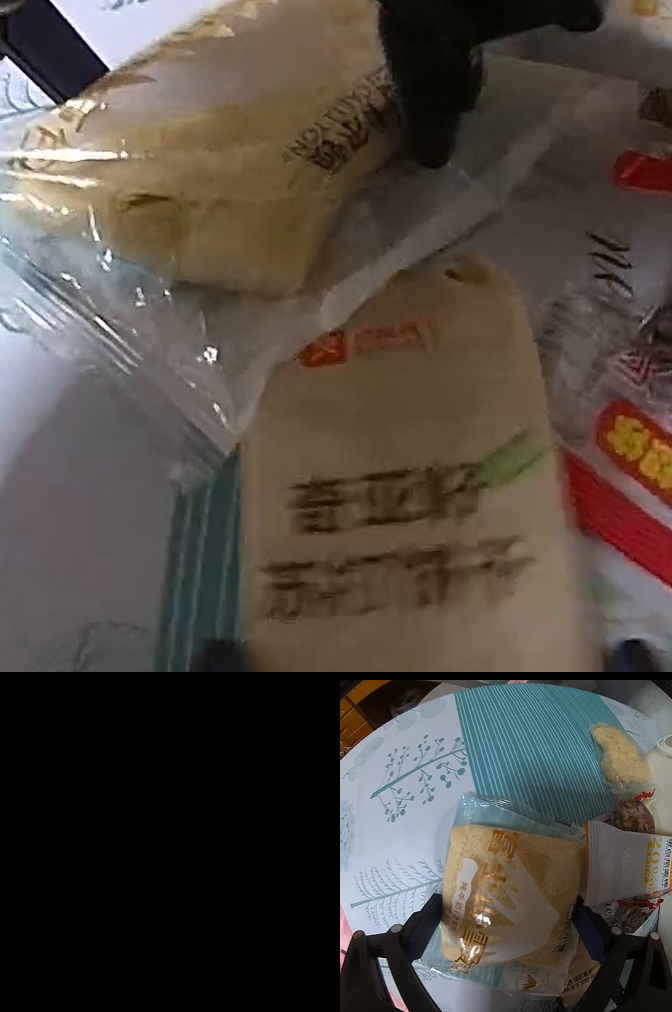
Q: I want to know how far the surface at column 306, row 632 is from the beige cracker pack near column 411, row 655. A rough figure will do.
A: Roughly 2 centimeters.
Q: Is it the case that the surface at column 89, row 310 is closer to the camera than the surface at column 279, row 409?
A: No.
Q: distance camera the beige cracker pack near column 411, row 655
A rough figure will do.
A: Roughly 11 centimeters.
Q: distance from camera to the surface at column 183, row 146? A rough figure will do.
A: Roughly 15 centimeters.
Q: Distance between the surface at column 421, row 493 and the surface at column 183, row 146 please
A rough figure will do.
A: Roughly 9 centimeters.
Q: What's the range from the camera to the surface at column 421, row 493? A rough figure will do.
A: Roughly 12 centimeters.
